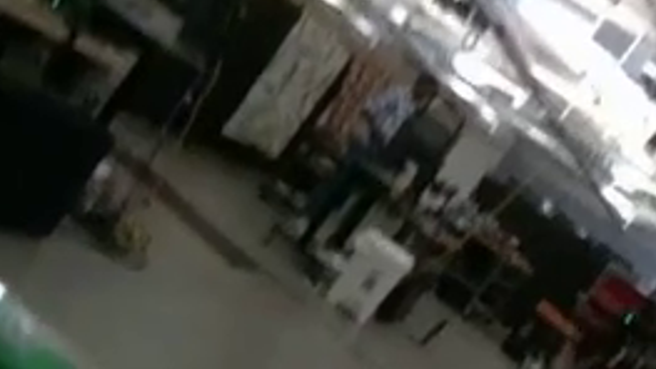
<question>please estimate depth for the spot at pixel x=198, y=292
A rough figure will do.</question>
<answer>Roughly 15 feet</answer>
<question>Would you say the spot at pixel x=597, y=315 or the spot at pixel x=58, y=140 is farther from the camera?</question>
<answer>The spot at pixel x=597, y=315</answer>
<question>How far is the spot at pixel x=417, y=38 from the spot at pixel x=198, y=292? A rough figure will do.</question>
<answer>Roughly 8 feet</answer>
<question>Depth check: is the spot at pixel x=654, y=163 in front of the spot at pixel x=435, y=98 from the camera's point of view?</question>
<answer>Yes</answer>
